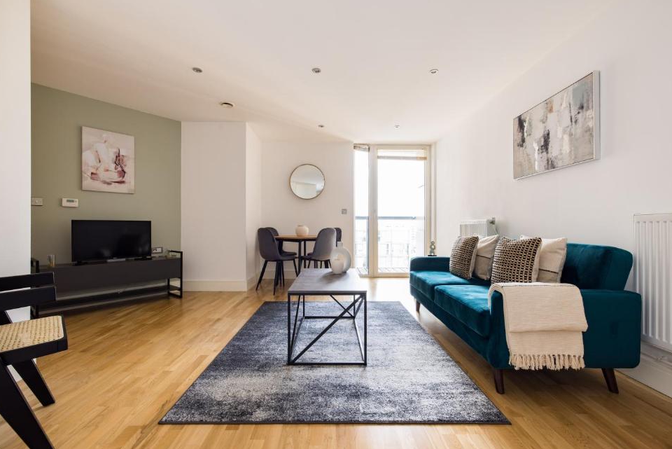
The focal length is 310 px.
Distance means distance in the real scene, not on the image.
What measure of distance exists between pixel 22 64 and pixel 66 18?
63 cm

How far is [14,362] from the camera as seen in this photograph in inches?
48.7

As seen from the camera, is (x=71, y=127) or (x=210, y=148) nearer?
(x=71, y=127)

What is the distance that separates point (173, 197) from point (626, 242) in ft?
16.0

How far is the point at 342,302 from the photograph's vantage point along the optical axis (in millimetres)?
3747

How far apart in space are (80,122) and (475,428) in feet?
15.7

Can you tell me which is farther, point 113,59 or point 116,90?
point 116,90

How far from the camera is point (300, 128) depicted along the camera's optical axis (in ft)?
15.9

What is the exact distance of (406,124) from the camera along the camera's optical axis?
464 centimetres

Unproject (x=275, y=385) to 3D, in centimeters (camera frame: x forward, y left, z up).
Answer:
(182, 35, -94)

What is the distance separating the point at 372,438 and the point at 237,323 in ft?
6.62

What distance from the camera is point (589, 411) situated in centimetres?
157

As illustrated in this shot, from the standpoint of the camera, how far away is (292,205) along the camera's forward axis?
5.61 meters

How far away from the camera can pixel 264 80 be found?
324 cm

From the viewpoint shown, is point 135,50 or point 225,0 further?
point 135,50

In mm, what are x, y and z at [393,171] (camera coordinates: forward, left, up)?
(5838, -1072, 981)

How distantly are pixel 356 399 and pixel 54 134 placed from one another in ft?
13.9

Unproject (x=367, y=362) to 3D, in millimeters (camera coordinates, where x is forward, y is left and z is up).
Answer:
(2139, -220, -945)

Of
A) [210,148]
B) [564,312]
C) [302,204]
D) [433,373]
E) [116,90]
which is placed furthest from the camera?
[302,204]

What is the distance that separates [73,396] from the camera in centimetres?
174

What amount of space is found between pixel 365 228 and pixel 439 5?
4028mm

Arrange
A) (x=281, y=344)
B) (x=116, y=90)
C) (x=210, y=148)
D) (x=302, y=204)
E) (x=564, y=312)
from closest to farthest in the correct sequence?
(x=564, y=312) < (x=281, y=344) < (x=116, y=90) < (x=210, y=148) < (x=302, y=204)

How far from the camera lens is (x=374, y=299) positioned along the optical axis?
13.2 feet
